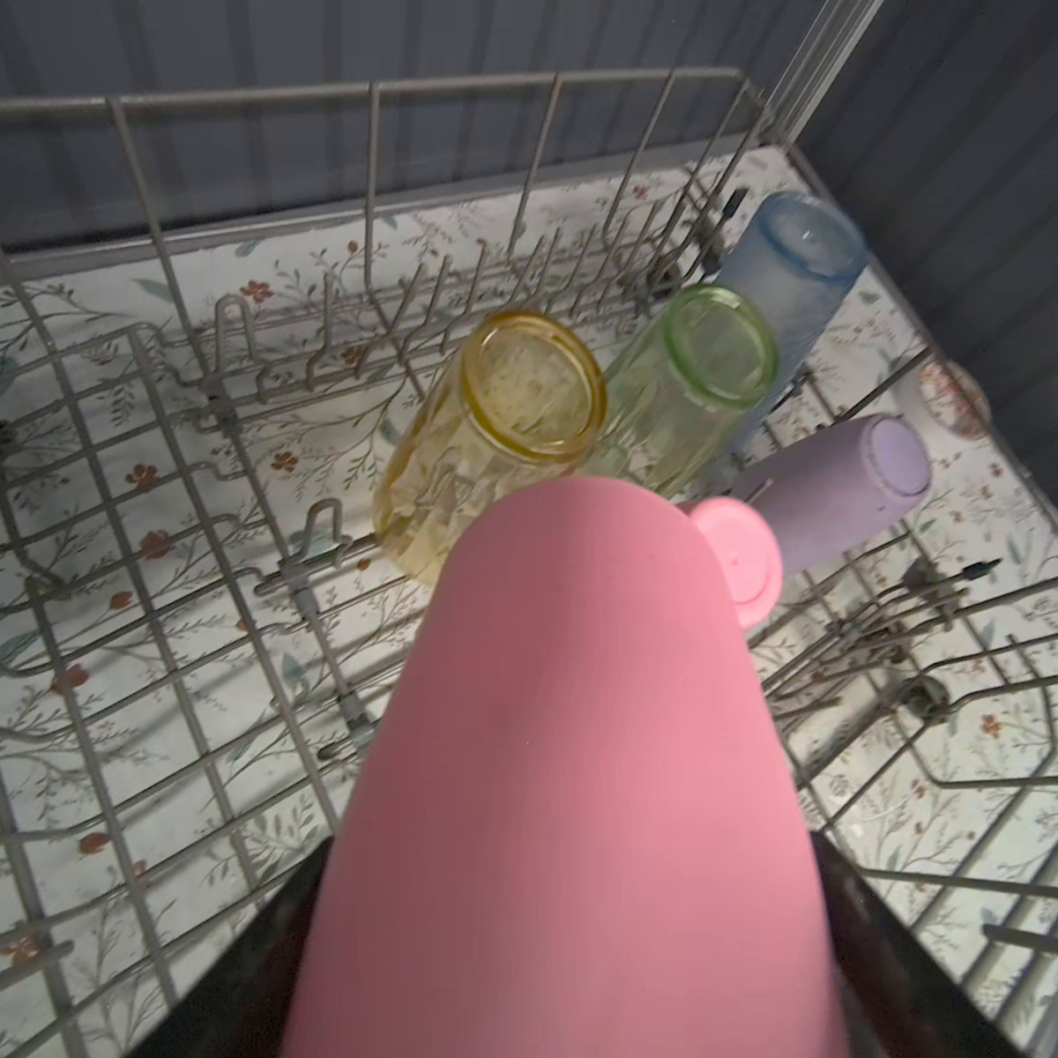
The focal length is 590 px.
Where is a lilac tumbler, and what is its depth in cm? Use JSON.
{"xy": [843, 482], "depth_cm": 33.4}
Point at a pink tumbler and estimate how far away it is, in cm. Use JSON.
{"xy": [613, 831], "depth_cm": 6.5}
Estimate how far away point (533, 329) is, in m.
0.233
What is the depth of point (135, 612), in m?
0.318
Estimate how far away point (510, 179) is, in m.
0.541
